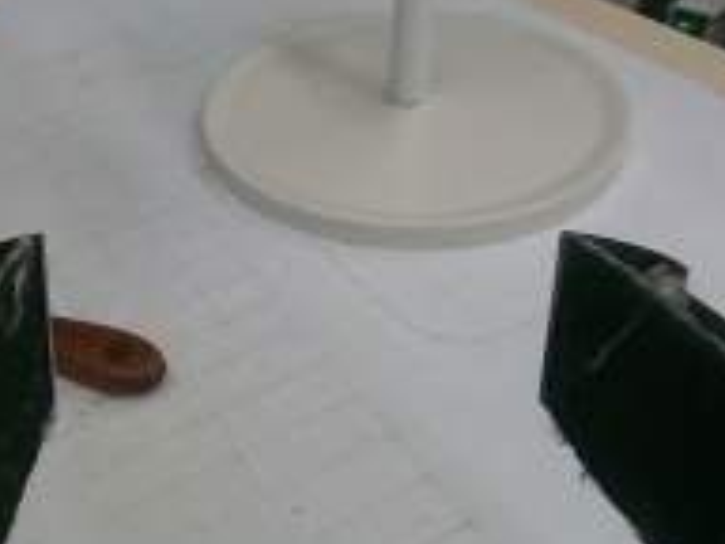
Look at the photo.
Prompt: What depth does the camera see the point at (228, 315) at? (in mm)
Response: 322 mm

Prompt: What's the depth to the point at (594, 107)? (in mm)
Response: 415 mm

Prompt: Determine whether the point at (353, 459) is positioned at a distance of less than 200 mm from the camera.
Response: No

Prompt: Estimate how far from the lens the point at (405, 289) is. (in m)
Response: 0.335 m

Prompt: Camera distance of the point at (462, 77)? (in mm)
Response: 439 mm

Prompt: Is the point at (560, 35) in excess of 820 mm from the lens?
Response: No

